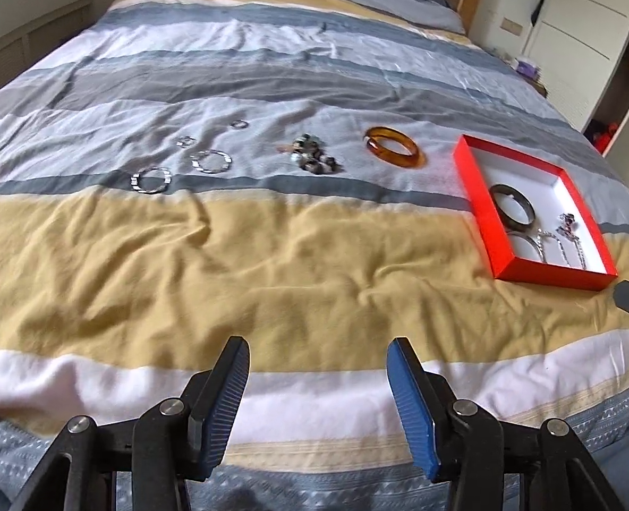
How far from the camera would you say the spot at 44,360 is? -> About 0.172m
How far away from the viewer does the spot at 466,40 sit? -> About 1.228m
How far from the camera would you say the spot at 240,242 is? -> About 0.265m
what is distance of the spot at 253,343 to the camera -> About 0.207m
What's the range from the camera to the spot at 246,196? -> About 0.301m
